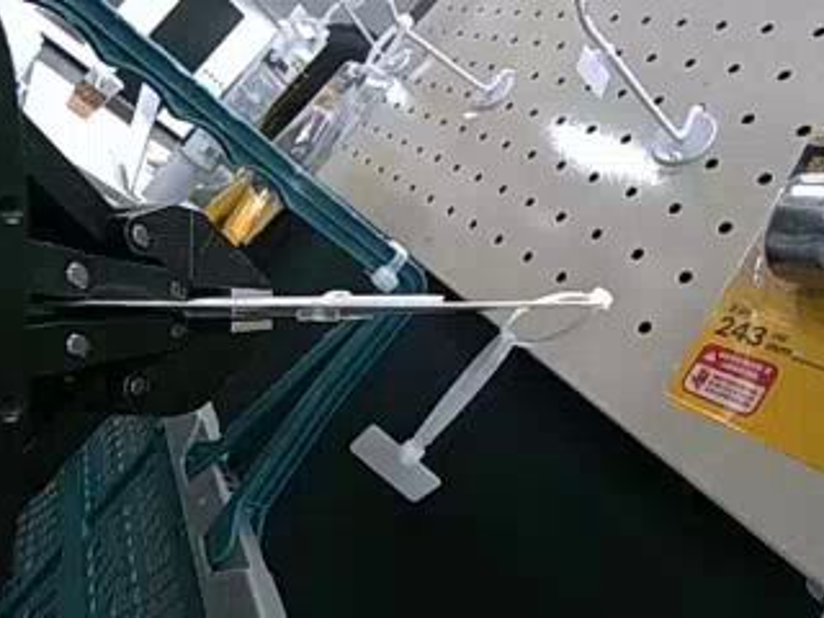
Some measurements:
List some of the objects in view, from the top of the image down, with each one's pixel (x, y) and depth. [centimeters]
1. metal pegboard hook: [490, 93]; 41.9 cm
2. metal pegboard hook: [673, 145]; 29.0 cm

